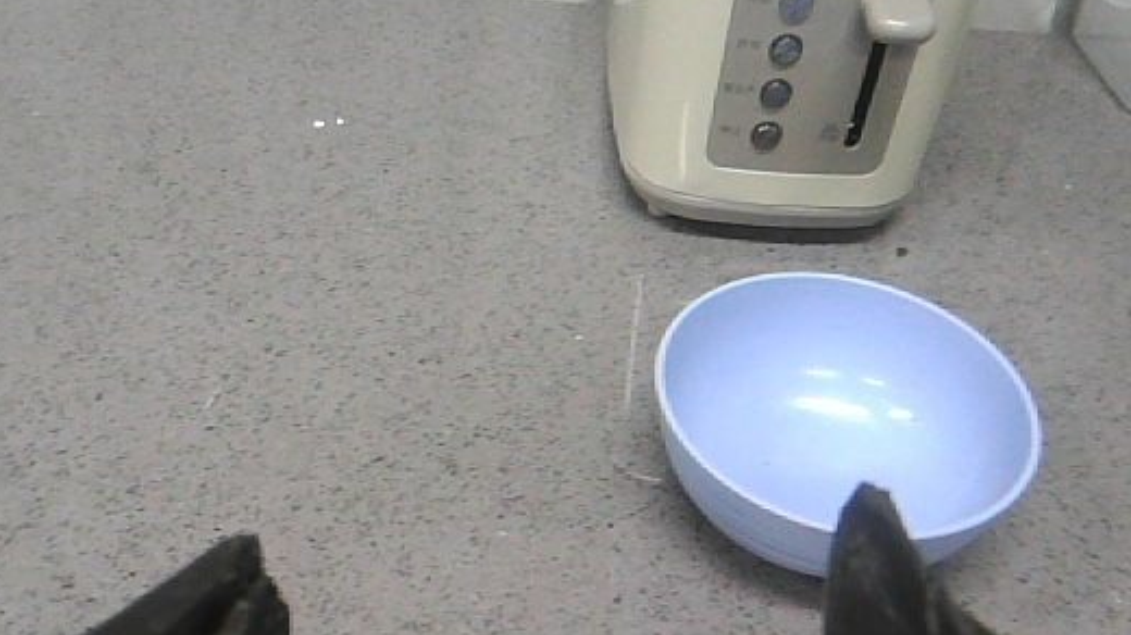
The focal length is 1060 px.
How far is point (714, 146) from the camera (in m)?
0.49
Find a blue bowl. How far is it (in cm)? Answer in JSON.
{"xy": [847, 414], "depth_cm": 42.9}
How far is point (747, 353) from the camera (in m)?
0.42
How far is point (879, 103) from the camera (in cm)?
47.6
